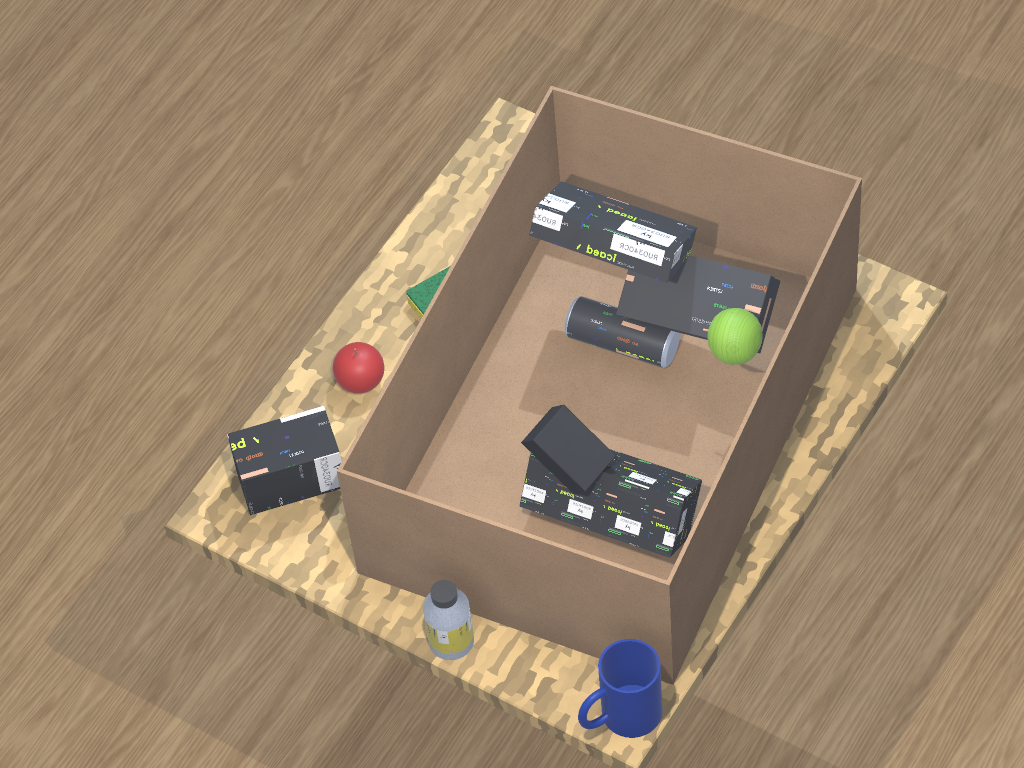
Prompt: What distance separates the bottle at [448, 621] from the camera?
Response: Around 3.40 m

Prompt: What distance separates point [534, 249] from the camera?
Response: Around 3.79 m

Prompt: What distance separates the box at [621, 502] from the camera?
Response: Around 3.48 m

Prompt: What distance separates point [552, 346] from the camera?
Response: Around 3.71 m

